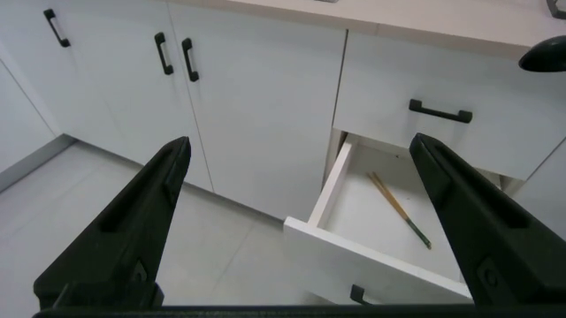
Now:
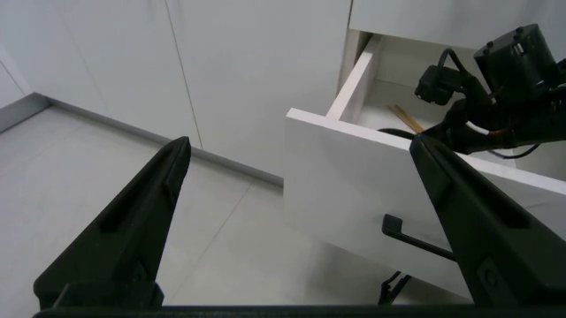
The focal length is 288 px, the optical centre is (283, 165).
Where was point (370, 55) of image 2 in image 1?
[349, 146]
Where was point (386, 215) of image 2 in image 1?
[353, 285]
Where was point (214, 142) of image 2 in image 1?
[223, 188]
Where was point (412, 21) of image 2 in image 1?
[379, 129]
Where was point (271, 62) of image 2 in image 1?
[273, 140]
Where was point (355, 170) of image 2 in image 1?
[331, 259]
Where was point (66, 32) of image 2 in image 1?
[99, 96]
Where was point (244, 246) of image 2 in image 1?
[249, 277]
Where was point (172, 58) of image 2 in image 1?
[190, 127]
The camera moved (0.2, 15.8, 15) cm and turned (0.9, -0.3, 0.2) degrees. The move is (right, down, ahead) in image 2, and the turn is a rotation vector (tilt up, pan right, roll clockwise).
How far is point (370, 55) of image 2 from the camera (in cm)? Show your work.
In image 1: (349, 146)
Lens distortion: small
With the camera's turn undone = (349, 146) rotated by (-0.9, 0.3, -0.2) degrees = (350, 150)
Parallax in y = 150 - 55 = 95 px
Pixels from centre = 150 - 165 = -15 px
Depth = (focal length · move down - pixels from centre · move ahead) / parallax = (288 · 15.8 - (-15) · 15) / 95 = (4550.4 - (-225)) / 95 = 4775.4 / 95 = 50.3 cm
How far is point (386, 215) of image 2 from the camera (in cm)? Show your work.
In image 1: (353, 285)
Lens distortion: small
With the camera's turn undone = (353, 285) rotated by (-0.9, 0.3, -0.2) degrees = (356, 290)
Parallax in y = 290 - 215 = 75 px
Pixels from centre = 290 - 165 = 125 px
Depth = (focal length · move down - pixels from centre · move ahead) / parallax = (288 · 15.8 - 125 · 15) / 75 = (4550.4 - 1875) / 75 = 2675.4 / 75 = 35.7 cm
